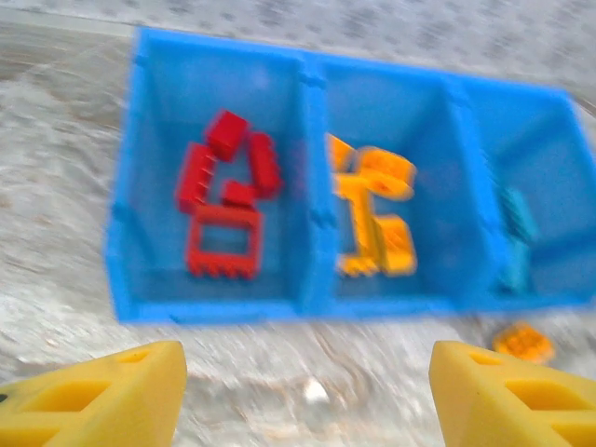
Tell me how far into the scene the spot at (516, 56) sits, measured from the camera. I need it in cm. Just the number.
Answer: 56.6
Estimate how far from the lens the spot at (323, 165) is. I need it in cm. Just the number.
Answer: 29.8
depth of the spot at (244, 152)
I need it in cm. Just the number.
Answer: 40.7
I'm checking: the spot at (115, 138) further than 26 centimeters from the camera?
Answer: yes
Distance, the spot at (323, 165) to the spot at (516, 56)? I need it in cm. Just the number.
Answer: 46.8
If I'm looking through this camera, how far away is the spot at (332, 364)? I need it in cm. Just the number.
Answer: 35.0
Tell me the distance from the viewpoint to the spot at (162, 144). I need it in cm. Just the number.
Answer: 37.7
